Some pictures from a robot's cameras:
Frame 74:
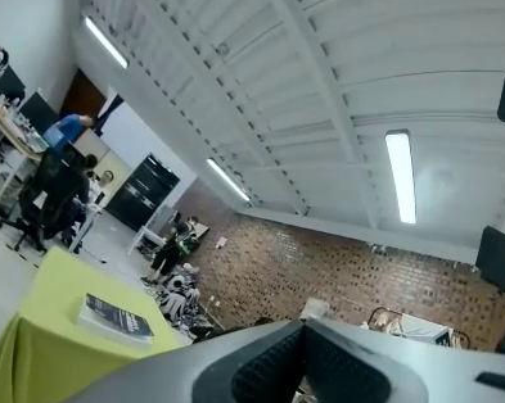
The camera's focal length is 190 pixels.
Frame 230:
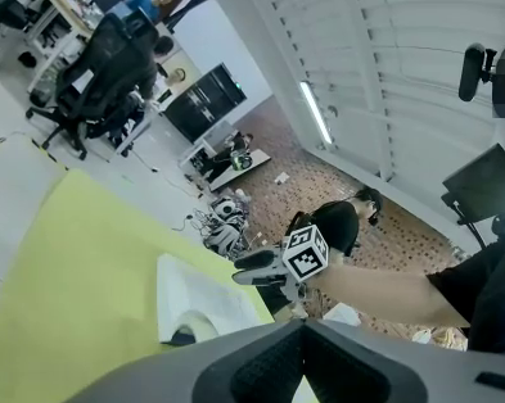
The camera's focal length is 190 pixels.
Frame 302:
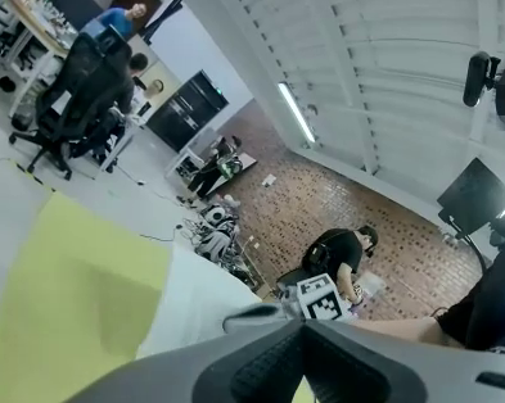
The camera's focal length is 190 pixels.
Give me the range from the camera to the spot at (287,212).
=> From the lens, the spot at (287,212) is about 370 cm away.
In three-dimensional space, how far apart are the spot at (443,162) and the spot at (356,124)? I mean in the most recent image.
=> The spot at (443,162) and the spot at (356,124) sit about 128 cm from each other.
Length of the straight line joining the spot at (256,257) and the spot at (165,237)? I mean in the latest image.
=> The distance from the spot at (256,257) to the spot at (165,237) is 180 cm.
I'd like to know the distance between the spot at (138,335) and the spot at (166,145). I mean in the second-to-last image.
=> The estimated distance from the spot at (166,145) to the spot at (138,335) is 507 cm.
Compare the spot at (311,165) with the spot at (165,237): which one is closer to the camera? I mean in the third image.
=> When the spot at (311,165) and the spot at (165,237) are compared by distance to the camera, the closer is the spot at (165,237).
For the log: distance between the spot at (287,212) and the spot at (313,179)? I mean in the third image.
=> In the real scene, the spot at (287,212) and the spot at (313,179) are separated by 88 cm, point to point.
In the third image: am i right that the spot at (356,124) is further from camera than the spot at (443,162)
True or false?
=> true
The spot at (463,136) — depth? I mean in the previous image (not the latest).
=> The estimated depth of the spot at (463,136) from the camera is 124 cm.
